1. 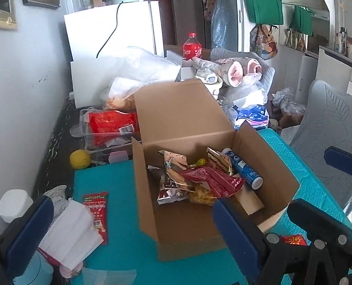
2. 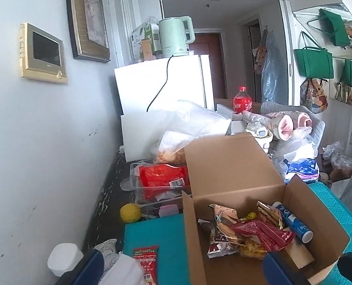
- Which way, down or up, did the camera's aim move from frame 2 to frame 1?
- down
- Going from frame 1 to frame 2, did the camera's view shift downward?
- no
